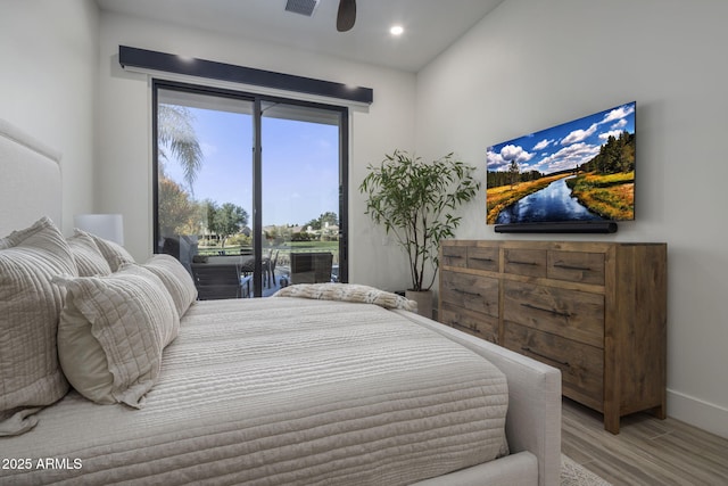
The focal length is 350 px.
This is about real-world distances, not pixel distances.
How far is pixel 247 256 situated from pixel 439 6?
2970 millimetres

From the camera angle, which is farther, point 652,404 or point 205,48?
point 205,48

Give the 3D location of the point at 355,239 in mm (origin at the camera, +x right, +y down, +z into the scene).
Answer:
(-98, -39, 4086)

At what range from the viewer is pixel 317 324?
1520 millimetres

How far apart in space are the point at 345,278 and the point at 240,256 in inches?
46.3

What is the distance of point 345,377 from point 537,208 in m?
2.18

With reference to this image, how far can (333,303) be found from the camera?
1.95 meters

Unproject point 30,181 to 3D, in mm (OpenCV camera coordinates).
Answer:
(-1602, -295, 1702)

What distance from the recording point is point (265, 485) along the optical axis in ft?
2.60

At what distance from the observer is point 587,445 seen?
65.7 inches

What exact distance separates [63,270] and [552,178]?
8.83 ft

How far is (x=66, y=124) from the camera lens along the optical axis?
8.19 feet

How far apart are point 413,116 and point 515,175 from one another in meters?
1.94

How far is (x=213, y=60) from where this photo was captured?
3.44m

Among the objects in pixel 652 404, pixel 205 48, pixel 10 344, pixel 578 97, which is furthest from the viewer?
pixel 205 48

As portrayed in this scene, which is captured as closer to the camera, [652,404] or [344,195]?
[652,404]

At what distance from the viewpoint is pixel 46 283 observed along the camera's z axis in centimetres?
87

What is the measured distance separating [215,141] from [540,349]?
3.42 meters

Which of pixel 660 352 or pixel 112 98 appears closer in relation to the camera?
pixel 660 352

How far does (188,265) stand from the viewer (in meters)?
3.52

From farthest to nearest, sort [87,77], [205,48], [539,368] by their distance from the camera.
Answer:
1. [205,48]
2. [87,77]
3. [539,368]

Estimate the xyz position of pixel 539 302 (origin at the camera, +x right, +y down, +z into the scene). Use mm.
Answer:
(1072, 361, 2164)

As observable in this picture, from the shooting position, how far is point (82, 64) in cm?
274
